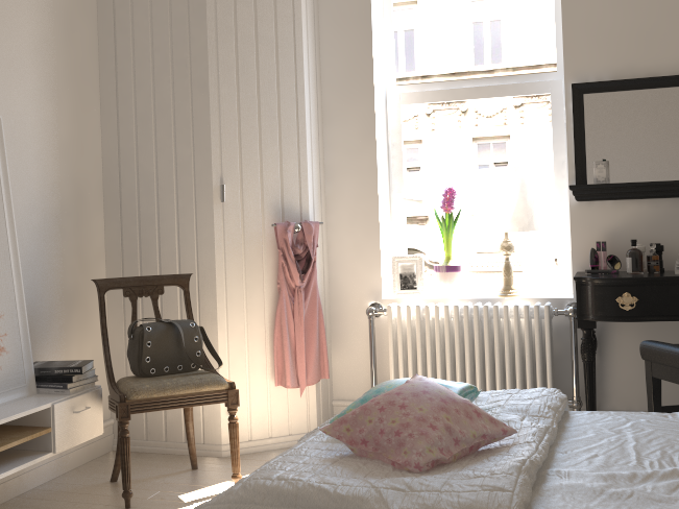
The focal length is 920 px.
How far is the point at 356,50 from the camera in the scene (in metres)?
4.83

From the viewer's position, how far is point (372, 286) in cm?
487

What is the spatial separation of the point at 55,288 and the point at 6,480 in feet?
2.85

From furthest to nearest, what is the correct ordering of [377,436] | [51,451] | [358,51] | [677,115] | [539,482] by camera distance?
[358,51]
[677,115]
[51,451]
[377,436]
[539,482]

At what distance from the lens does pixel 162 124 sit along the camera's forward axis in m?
4.46

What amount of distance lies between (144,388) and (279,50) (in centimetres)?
184

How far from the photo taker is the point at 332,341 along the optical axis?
4.95 m

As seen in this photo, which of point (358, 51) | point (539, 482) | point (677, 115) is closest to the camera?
point (539, 482)

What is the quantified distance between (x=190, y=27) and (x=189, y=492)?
2.16 m

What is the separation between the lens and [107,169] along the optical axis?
456 centimetres

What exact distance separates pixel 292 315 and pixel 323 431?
2.07 metres

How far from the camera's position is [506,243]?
4.72 meters

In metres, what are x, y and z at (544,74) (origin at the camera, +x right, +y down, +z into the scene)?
(1.06, -0.94, 4.82)

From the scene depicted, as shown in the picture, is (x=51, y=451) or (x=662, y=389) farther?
(x=662, y=389)

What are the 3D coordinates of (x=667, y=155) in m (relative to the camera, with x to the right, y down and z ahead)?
(1.53, -0.47, 4.42)

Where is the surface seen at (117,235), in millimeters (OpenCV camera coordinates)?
(-1116, -96, 4559)

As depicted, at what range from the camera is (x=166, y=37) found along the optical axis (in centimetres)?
443

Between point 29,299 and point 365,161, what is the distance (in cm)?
186

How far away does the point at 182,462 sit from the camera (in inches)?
171

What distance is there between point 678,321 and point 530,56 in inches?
59.9

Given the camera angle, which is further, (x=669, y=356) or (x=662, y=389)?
(x=662, y=389)

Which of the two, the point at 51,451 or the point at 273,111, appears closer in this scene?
the point at 51,451

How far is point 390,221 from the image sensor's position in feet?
16.7
